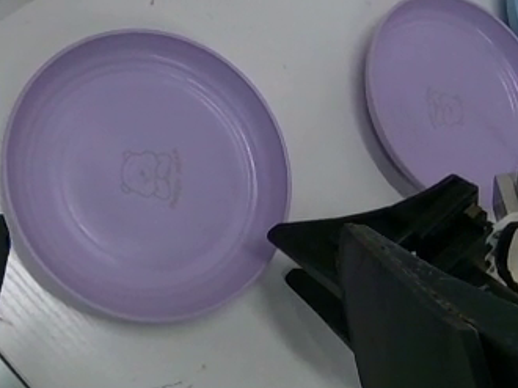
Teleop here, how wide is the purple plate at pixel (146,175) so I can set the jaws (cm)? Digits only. 19.6
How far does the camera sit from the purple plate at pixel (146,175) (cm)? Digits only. 42.9
